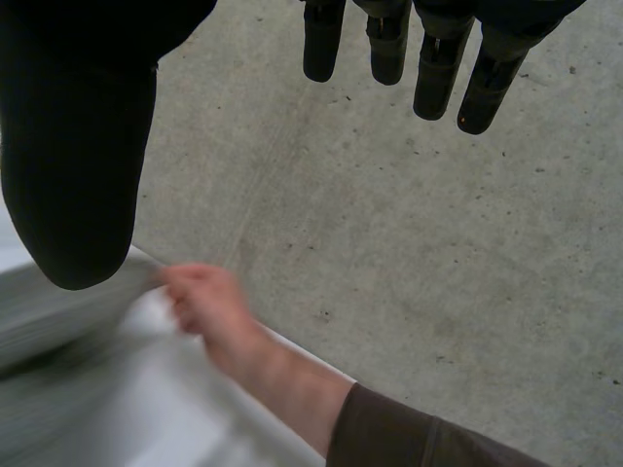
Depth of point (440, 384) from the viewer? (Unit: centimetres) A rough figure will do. 64 centimetres from the camera.
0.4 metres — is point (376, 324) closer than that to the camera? Nope
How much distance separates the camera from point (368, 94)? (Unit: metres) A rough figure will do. Approximately 0.63 metres.
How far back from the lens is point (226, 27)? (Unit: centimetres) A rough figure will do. The depth is 69 centimetres.
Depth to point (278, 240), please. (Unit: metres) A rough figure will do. 0.69 metres or so.
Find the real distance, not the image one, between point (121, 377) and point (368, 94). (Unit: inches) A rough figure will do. It's about 21 inches.
